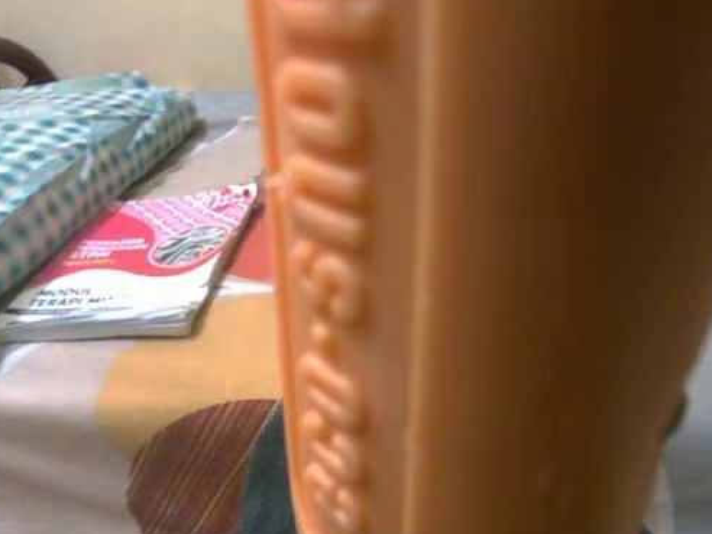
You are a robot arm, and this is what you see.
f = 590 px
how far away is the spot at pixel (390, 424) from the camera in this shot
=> 2.2 in
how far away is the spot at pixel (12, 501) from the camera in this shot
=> 21.1 in
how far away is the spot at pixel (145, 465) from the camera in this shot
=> 18.8 in
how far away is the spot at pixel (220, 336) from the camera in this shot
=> 19.3 in
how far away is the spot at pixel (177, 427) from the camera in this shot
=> 17.8 in
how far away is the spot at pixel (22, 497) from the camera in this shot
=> 20.9 in
